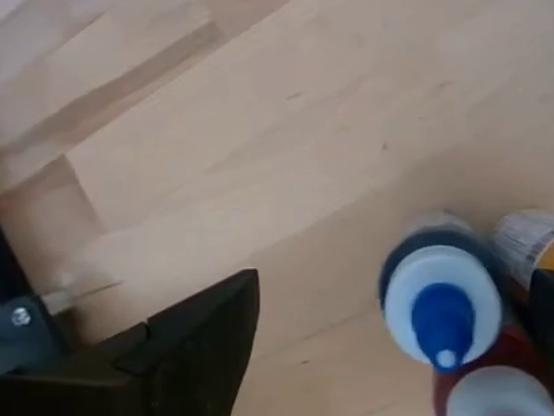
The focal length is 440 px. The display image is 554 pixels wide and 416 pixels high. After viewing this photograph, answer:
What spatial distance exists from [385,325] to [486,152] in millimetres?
90

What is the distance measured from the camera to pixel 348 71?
7.53 inches

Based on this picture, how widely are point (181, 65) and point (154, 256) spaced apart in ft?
0.314

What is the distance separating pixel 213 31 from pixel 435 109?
4.29 inches

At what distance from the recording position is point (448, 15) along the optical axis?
0.176 meters

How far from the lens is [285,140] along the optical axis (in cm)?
20.3

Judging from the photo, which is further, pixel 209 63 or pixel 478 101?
pixel 209 63

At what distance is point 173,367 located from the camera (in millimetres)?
77

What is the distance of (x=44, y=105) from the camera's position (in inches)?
9.58

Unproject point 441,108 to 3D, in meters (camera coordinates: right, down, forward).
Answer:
(0.071, -0.043, 0.179)

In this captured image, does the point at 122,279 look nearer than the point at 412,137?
No

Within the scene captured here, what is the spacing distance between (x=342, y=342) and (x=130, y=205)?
126 mm

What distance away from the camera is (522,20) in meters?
0.166

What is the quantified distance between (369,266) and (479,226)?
0.171 ft

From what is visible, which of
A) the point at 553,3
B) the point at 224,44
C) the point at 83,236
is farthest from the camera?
the point at 83,236

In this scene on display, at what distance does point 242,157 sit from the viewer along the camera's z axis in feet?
0.692

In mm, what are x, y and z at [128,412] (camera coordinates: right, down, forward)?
(-21, 30, 66)

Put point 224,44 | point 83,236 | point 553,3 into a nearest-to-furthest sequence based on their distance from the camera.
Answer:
point 553,3, point 224,44, point 83,236

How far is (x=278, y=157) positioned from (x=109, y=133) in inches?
3.53

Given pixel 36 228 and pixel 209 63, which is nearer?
pixel 209 63

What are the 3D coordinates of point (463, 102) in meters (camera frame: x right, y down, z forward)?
(0.080, -0.045, 0.176)

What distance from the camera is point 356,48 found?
0.189 metres

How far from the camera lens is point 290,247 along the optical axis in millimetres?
207
